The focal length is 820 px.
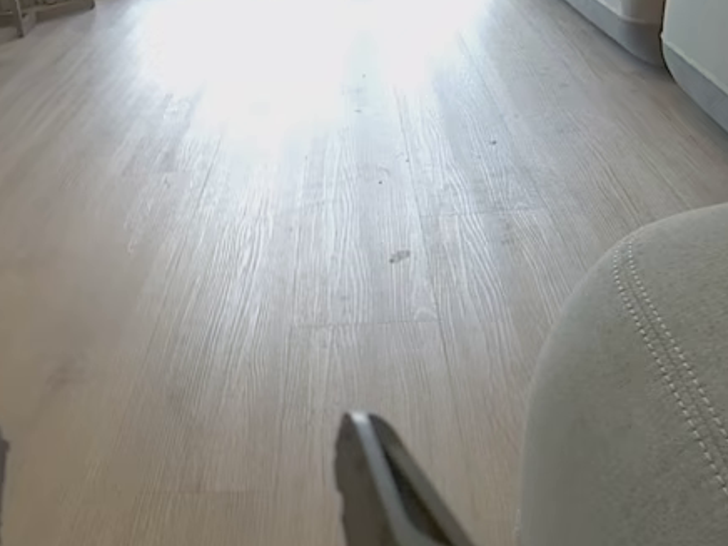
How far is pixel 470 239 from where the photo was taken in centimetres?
115.8

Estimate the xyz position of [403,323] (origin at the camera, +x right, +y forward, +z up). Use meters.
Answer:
(0.042, 1.002, -0.060)

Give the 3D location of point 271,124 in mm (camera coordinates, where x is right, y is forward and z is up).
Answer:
(-180, 1608, 287)

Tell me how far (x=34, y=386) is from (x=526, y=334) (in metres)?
0.563

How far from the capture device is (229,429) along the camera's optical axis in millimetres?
841

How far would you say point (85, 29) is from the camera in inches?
100.45

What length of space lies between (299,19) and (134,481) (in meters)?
1.794

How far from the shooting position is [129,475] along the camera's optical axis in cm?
78.3

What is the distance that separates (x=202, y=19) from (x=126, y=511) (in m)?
2.005

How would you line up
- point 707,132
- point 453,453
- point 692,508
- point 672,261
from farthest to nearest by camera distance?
point 707,132 > point 453,453 > point 672,261 > point 692,508

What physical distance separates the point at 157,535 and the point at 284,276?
1.508ft

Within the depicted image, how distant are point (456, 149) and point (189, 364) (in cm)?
66.4

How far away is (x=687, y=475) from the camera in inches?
14.20

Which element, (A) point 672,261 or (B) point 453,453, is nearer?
(A) point 672,261

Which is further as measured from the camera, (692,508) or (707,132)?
(707,132)

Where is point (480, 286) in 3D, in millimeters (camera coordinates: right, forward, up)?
(134, 1060, -18)

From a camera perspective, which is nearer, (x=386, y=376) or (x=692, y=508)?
(x=692, y=508)

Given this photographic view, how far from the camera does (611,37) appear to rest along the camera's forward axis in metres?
1.751

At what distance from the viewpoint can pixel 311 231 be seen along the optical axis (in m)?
1.213

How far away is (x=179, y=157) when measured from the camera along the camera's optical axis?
1.511m

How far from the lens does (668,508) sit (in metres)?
0.363

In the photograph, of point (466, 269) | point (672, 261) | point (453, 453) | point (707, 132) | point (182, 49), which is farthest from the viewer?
point (182, 49)

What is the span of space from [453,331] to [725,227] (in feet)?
1.741
